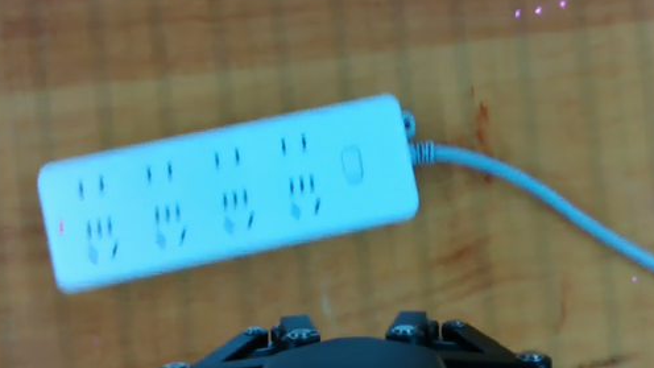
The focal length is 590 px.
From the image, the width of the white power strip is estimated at 3 in.
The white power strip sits 14 in from the camera.
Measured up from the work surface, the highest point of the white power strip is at 1 in.
